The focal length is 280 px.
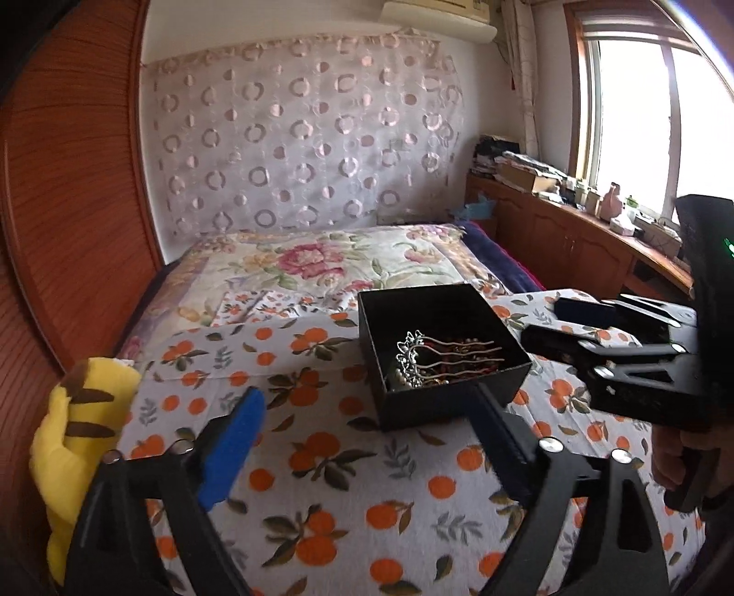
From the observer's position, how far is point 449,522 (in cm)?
15.0

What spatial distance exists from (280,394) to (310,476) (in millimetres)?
87

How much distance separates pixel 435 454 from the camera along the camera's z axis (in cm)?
19.8

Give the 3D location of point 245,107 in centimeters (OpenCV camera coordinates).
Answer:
(-81.0, -136.3, 139.0)

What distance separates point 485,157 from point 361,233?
133.8 cm

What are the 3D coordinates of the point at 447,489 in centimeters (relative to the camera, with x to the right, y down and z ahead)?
(5.9, 13.1, 17.2)

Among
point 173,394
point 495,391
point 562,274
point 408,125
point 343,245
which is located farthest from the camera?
point 408,125

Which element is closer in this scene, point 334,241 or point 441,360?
point 441,360

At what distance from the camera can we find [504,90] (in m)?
1.563

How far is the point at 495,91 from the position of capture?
1.569 m

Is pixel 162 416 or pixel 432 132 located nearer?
pixel 162 416

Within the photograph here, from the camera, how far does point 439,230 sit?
1.373 m

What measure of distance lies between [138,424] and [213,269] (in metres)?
0.900

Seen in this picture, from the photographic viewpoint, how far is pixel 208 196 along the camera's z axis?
5.493 feet

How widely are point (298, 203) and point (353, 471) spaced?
1.977m

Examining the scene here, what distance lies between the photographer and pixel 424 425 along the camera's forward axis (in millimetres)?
220

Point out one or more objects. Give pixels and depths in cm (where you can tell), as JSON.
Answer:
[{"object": "yellow plush toy", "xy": [78, 436]}, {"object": "wooden cabinet", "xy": [574, 234], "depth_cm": 114.5}, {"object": "bed", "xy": [321, 257], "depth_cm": 110.3}, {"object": "orange-print sheet", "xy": [349, 482], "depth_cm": 18.0}, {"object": "circle-patterned curtain", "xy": [303, 133], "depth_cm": 160.0}, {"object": "silver hair comb", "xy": [427, 362], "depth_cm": 25.7}]

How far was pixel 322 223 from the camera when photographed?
2.015m
